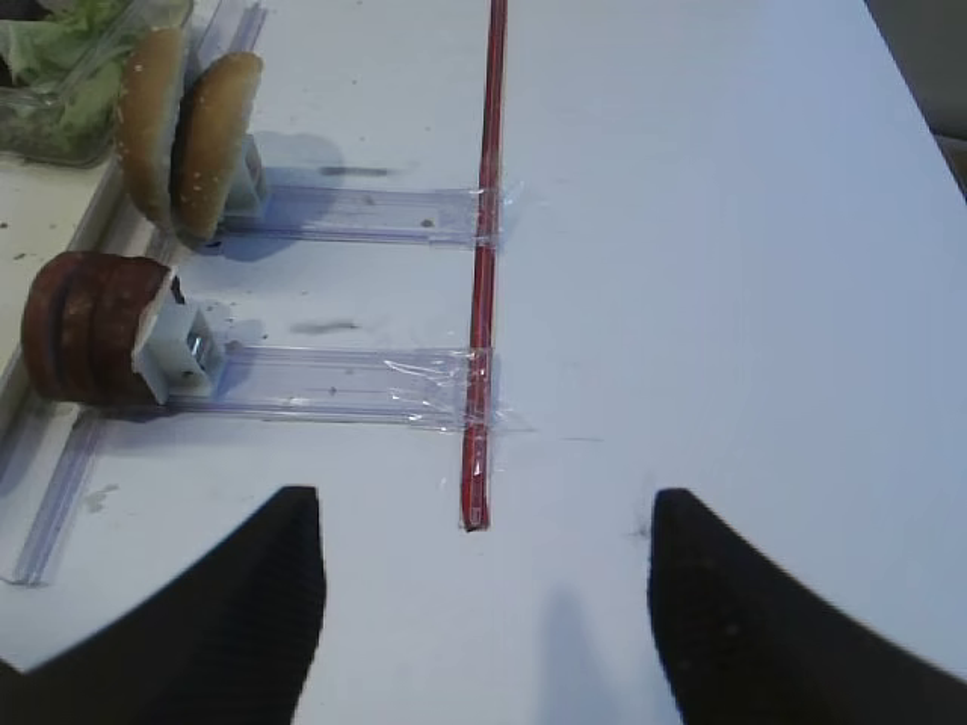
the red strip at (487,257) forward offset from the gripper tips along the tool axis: 225 millimetres
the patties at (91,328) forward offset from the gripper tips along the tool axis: 133 millimetres
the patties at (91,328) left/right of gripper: left
